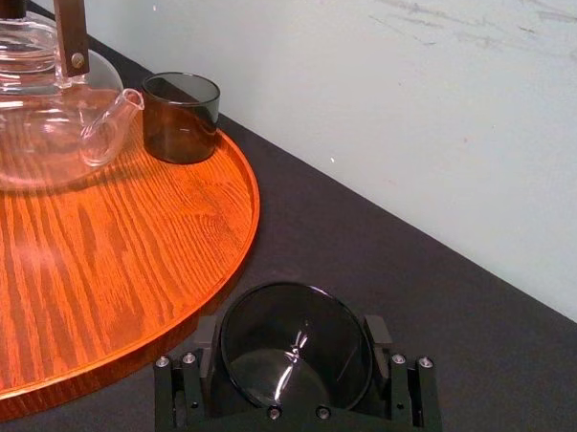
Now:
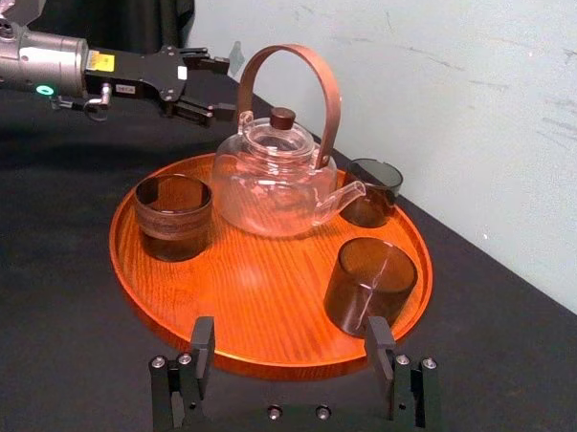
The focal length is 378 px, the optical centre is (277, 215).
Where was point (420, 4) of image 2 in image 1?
out of view
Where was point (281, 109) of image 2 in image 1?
out of view
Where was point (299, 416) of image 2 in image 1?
on the gripper
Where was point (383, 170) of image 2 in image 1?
[195, 84]
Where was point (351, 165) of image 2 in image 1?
[154, 82]
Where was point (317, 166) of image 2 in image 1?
[65, 72]
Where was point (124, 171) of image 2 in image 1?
out of view
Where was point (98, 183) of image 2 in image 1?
out of view
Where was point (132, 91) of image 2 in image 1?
out of view
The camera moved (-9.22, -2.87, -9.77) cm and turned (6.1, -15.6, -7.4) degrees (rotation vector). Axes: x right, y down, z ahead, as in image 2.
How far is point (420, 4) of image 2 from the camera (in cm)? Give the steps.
Same point in image 1: out of view, so can't triangulate
Estimated depth ≈ 45.6 cm
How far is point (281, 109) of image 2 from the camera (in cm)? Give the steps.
Same point in image 1: out of view, so can't triangulate
Estimated depth ≈ 39.1 cm
